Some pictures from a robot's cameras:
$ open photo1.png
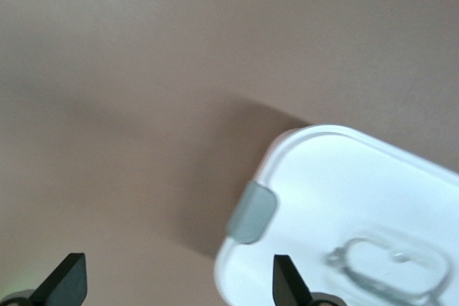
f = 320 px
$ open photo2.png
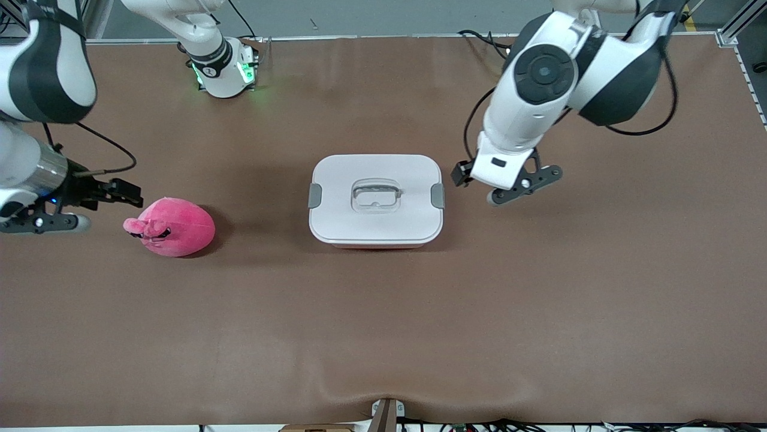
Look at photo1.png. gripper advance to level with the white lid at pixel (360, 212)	15.5 centimetres
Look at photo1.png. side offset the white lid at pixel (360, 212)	17.3 centimetres right
